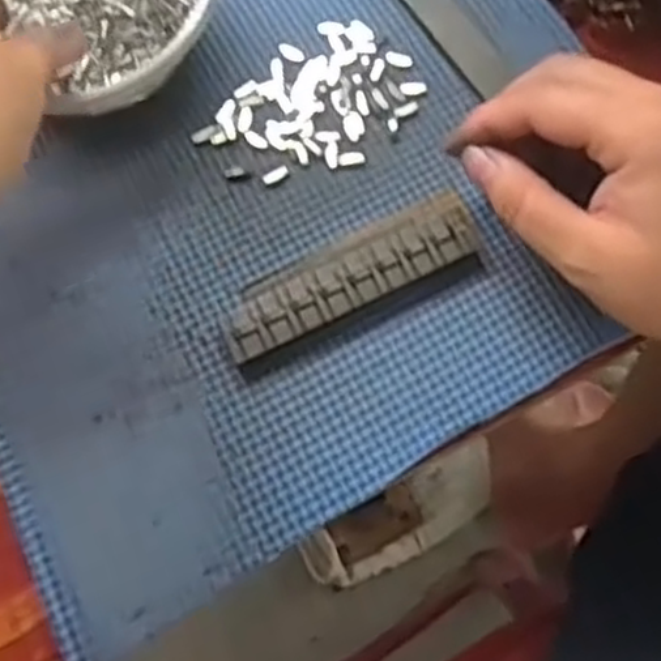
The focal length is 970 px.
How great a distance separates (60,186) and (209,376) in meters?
0.099

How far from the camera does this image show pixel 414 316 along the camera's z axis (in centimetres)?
36.3

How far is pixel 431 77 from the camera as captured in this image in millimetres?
387

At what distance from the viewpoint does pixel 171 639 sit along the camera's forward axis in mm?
1048

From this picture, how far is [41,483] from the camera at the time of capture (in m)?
0.351

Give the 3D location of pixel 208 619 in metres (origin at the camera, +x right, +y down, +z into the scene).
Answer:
(-0.125, 0.290, 1.061)

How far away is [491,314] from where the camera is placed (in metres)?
0.362

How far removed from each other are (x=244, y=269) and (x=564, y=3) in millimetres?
183

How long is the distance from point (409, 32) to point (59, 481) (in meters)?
0.221

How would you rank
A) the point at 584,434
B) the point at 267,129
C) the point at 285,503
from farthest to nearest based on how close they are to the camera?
the point at 584,434, the point at 267,129, the point at 285,503

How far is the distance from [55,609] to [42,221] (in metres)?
0.139

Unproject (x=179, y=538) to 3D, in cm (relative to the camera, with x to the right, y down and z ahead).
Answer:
(-5.1, 6.8, 34.2)

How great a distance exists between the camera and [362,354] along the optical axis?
1.183 ft

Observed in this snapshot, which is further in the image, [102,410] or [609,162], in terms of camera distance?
[102,410]

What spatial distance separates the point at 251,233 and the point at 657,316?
151mm

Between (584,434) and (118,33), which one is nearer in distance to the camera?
(118,33)

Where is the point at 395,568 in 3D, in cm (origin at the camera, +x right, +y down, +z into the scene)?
(6.9, 24.7, 108.5)

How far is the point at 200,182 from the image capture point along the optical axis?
0.378 metres

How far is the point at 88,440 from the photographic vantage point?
353mm

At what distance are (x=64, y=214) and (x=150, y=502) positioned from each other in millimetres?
115

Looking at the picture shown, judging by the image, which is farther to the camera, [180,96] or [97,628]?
[180,96]

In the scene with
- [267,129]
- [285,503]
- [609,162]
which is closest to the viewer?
[609,162]

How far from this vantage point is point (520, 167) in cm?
33.5
